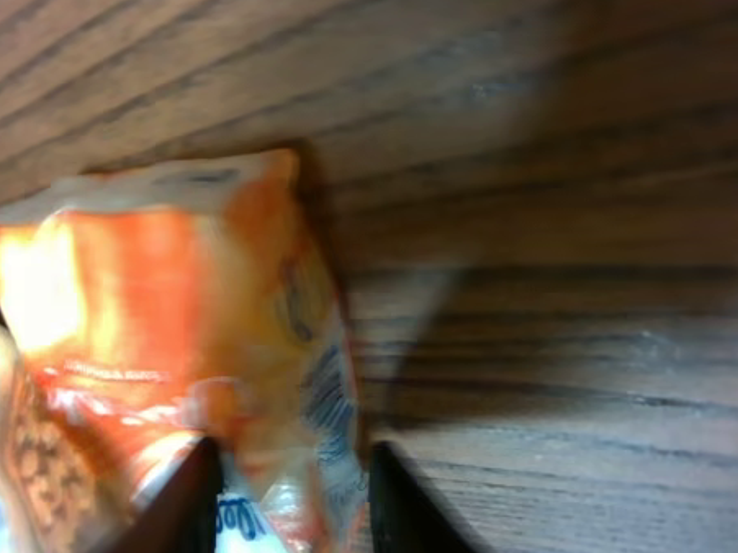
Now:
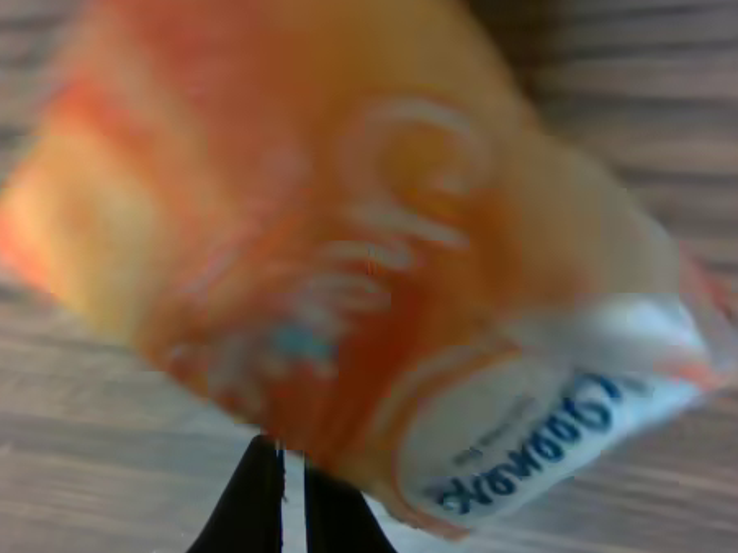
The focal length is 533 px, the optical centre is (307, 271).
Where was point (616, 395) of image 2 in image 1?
moved
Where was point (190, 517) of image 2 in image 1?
out of view
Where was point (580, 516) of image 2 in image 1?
out of view
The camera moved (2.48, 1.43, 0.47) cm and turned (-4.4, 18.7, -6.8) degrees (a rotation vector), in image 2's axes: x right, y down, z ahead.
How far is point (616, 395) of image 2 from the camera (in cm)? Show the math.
Match in image 1: it moved, so can't triangulate
Depth by eye: about 7.8 cm
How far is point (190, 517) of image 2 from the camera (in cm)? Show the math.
Match in image 1: out of view, so can't triangulate
Depth by eye: about 12.3 cm
